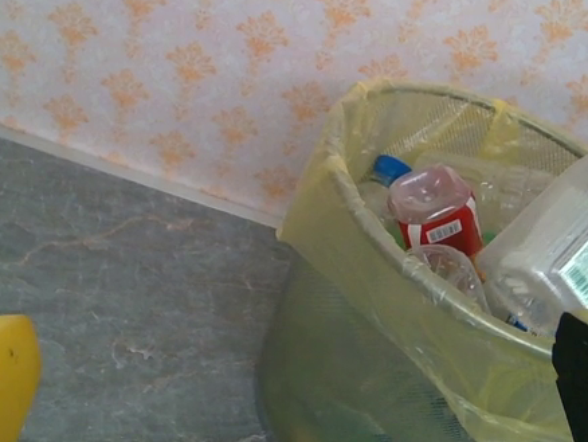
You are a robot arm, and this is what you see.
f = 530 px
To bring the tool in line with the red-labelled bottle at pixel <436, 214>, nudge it right.
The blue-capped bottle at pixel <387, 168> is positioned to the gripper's right.
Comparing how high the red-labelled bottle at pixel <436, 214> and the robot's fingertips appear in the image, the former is higher.
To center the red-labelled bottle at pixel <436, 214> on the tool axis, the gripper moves 10.1 centimetres right and 13.4 centimetres down.
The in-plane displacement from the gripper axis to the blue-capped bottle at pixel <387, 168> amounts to 8.1 centimetres right and 14.5 centimetres down.
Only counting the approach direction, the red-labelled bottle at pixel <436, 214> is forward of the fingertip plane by 24.7 centimetres.
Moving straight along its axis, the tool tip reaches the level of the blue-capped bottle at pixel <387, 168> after 33.4 centimetres.
